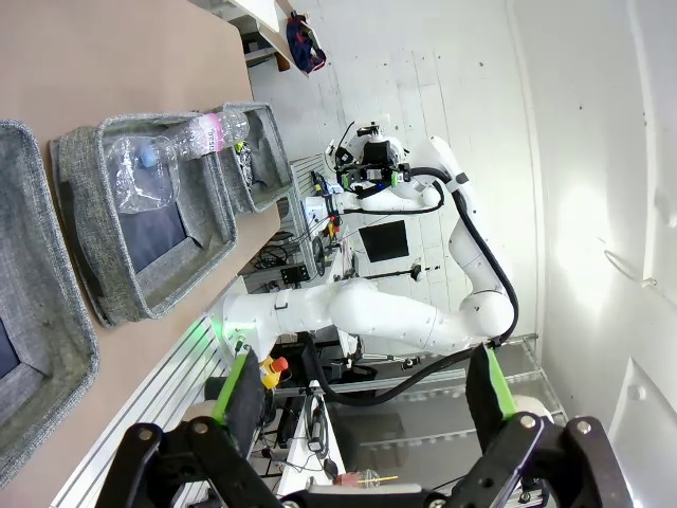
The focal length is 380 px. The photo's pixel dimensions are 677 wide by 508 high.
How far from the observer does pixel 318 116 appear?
10.474 ft

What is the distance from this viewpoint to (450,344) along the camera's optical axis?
85.0 cm

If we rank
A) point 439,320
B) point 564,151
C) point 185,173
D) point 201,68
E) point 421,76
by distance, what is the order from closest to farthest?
point 185,173 < point 201,68 < point 439,320 < point 564,151 < point 421,76

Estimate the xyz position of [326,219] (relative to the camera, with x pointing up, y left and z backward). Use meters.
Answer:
(0.204, 0.087, -2.000)

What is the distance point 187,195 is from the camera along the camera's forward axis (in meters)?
0.58

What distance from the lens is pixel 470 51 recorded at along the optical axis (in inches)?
113.07

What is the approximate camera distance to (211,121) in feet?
1.68

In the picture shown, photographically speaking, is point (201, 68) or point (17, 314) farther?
point (201, 68)

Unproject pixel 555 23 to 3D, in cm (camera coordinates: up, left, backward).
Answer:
(165.7, -150.3, -205.2)

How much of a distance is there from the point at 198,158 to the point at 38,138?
0.29 metres

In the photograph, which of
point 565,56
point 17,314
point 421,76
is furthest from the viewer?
point 421,76

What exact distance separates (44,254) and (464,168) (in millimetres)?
3371

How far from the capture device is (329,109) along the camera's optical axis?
3.16m

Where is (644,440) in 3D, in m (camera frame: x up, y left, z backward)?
(-1.227, -2.034, -1.787)

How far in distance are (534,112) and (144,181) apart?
3316 millimetres

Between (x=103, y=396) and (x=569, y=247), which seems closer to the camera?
(x=103, y=396)

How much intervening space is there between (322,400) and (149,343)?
0.91 meters

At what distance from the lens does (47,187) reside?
23.5cm

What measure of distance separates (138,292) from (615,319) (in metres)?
2.79

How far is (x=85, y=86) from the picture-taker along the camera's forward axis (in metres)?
0.37

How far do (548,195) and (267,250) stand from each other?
2.44 meters

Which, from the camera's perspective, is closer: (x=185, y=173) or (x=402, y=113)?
(x=185, y=173)

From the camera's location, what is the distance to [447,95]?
3033 mm
